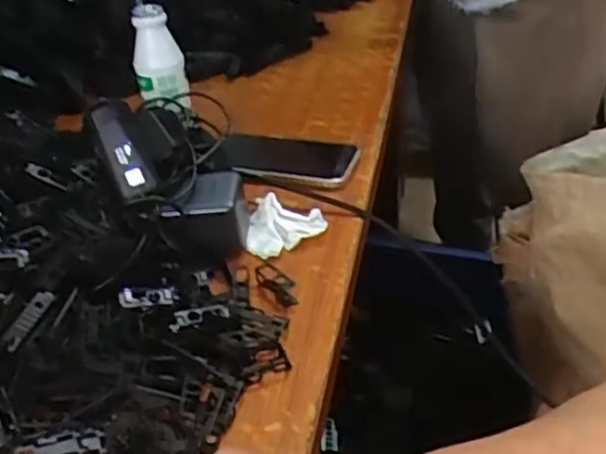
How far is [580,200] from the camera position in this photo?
0.700 metres

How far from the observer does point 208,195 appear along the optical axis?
563mm

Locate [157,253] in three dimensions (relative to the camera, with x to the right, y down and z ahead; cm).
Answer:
(-11.4, 2.1, 54.0)

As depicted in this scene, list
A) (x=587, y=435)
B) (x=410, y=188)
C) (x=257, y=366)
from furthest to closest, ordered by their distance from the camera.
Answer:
(x=410, y=188)
(x=257, y=366)
(x=587, y=435)

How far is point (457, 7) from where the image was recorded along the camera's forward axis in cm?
105.6

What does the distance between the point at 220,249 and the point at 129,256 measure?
76 millimetres

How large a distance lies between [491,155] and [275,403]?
100.6cm

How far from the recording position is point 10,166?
0.521 m

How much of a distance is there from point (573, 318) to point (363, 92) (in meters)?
0.338

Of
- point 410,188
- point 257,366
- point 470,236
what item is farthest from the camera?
point 410,188

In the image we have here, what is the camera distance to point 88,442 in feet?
1.340

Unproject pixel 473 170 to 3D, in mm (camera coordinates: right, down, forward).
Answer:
(337, -113, 1380)

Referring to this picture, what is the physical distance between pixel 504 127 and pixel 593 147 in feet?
1.379

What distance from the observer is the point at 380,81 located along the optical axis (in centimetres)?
82.5

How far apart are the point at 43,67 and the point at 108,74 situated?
0.082 metres

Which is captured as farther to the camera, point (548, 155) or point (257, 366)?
point (548, 155)

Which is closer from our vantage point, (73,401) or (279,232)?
(73,401)

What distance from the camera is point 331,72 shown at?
87.8 centimetres

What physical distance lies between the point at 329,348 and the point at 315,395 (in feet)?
0.138

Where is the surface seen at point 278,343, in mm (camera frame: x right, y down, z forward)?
(-17, 81, 481)

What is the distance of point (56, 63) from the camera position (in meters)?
0.857

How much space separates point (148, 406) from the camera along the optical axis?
0.424 metres

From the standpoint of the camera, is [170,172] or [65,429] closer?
[65,429]
